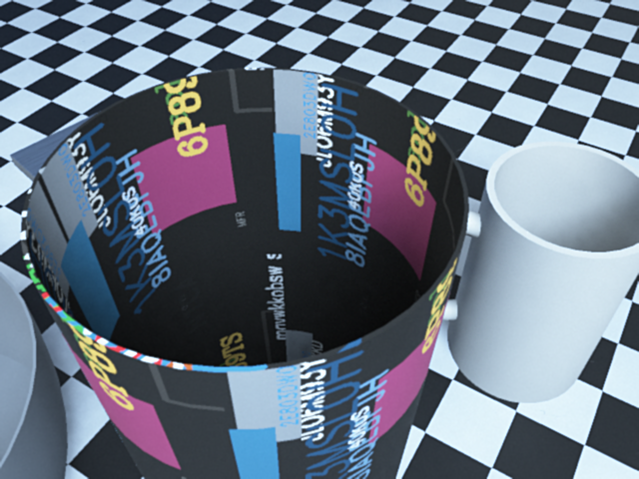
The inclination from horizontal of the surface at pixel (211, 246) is 89 degrees.
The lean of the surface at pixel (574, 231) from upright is 0 degrees.
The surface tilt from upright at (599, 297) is 0 degrees.
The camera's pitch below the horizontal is 46 degrees.
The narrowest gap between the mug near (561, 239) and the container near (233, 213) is 3.4 cm.
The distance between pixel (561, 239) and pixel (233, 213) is 16.6 cm.
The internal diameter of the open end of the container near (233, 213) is 10.3 cm.
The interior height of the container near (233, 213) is 16.2 cm.
